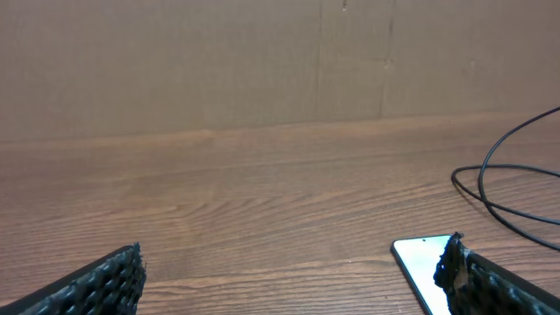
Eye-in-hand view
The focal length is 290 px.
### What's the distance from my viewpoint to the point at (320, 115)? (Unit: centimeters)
62.9

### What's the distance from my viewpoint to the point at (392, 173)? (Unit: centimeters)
45.2

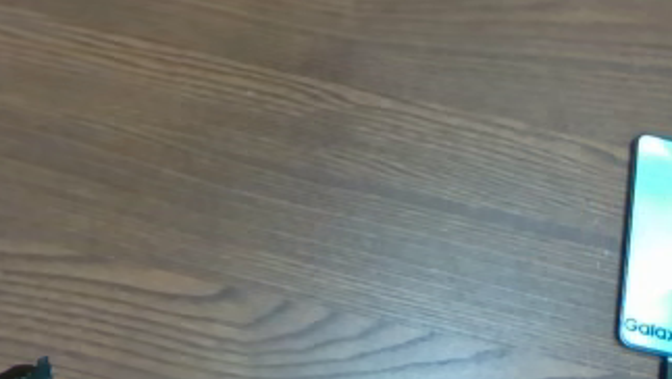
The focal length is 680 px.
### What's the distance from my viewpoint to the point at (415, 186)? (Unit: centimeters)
46.6

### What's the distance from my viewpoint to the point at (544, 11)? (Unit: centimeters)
52.6

